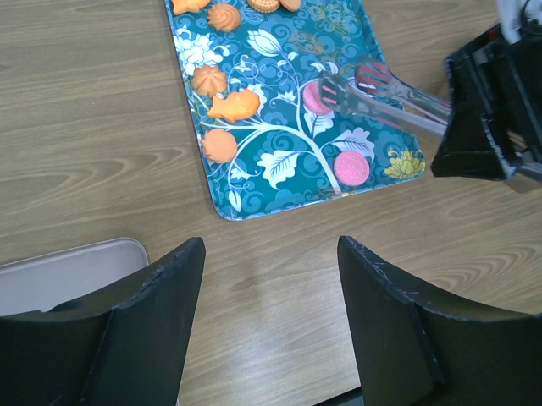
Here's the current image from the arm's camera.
Would the gripper, opening to 20 mm, be wide enough for the pink cookie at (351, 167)?
A) Yes B) No
B) No
To get to the tray at (277, 51), what vertical direction in the photo does the pink cookie need to move in?
A) down B) up
B) up
